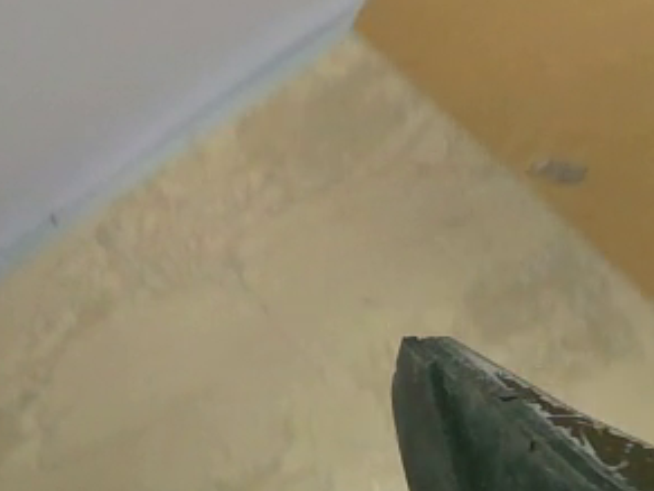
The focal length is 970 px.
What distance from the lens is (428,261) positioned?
585mm

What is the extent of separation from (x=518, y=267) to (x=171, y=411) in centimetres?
22.3

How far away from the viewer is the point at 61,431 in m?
0.613

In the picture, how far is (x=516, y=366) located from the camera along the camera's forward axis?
541mm

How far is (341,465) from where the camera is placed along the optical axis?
546 mm

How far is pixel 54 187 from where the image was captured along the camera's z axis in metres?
0.700

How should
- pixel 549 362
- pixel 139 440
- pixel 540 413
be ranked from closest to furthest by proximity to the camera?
1. pixel 540 413
2. pixel 549 362
3. pixel 139 440

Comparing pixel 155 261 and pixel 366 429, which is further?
pixel 155 261

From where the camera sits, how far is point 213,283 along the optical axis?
2.059 ft

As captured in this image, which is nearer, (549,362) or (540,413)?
(540,413)

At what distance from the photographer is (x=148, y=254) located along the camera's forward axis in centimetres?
65.6

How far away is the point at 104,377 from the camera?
622 mm

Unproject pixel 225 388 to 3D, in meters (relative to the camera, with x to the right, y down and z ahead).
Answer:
(-0.064, 0.087, 0.591)

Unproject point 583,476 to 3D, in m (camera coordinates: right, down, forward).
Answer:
(0.024, 0.022, 0.097)

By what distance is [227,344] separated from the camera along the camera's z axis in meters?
0.604

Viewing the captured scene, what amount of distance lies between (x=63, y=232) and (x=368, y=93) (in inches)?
9.52

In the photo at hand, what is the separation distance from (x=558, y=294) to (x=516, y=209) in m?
0.059

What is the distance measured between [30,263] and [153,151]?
12.3 cm

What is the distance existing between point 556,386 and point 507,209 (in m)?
0.111

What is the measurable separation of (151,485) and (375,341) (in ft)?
0.522

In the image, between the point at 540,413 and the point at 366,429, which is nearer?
the point at 540,413

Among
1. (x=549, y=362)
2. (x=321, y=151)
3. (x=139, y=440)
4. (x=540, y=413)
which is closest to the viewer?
(x=540, y=413)

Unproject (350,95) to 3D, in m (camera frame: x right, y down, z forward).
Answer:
(0.013, -0.102, 0.662)
